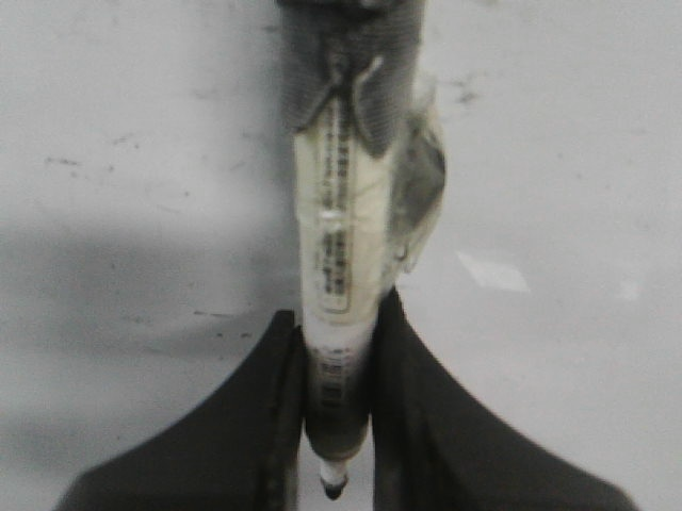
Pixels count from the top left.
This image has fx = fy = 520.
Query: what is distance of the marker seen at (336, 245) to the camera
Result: Roughly 9.2 cm.
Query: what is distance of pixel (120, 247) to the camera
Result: Roughly 12.7 cm.
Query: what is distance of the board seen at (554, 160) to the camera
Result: Roughly 10.8 cm.
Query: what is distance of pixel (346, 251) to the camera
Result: Roughly 9.3 cm.
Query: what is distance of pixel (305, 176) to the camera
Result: Roughly 8.6 cm.
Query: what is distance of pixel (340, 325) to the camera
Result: Roughly 10.2 cm.
